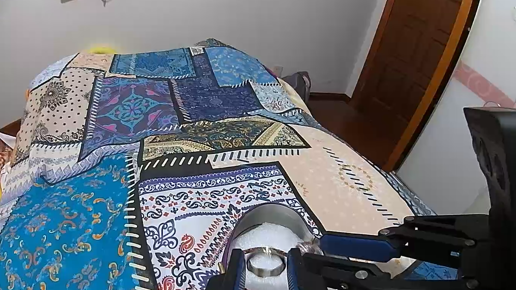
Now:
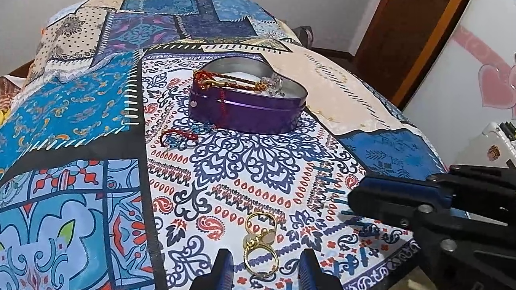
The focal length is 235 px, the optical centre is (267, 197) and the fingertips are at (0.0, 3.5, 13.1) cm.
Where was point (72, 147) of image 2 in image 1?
out of view
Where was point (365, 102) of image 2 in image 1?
[394, 216]
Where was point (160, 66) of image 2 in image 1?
[163, 206]
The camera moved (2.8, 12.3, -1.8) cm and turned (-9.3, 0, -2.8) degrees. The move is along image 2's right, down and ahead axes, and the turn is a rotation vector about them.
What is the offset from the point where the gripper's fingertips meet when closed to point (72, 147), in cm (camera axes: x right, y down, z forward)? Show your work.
Same point in image 1: out of view, so can't triangulate
Depth by eye ≈ 14.2 cm
Right of the camera ≈ -16.3 cm
Down from the camera ≈ -4.2 cm
From the fingertips = (right, down, depth) - fingertips = (-16.3, -4.2, 14.2) - (0.0, 3.5, 13.1) = (-16.3, -7.7, 1.1) cm
Would the fingertips close on that exact spot? no
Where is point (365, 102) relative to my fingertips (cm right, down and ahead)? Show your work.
Same point in image 1: (394, 216)
Lens distortion: too large to triangulate
Depth by eye ≈ 28.9 cm
Right of the camera ≈ 13.7 cm
Down from the camera ≈ -13.3 cm
From the fingertips = (right, down, depth) - fingertips = (13.7, -13.3, 28.9) - (0.0, 3.5, 13.1) = (13.7, -16.8, 15.8) cm
Would the fingertips close on that exact spot? no
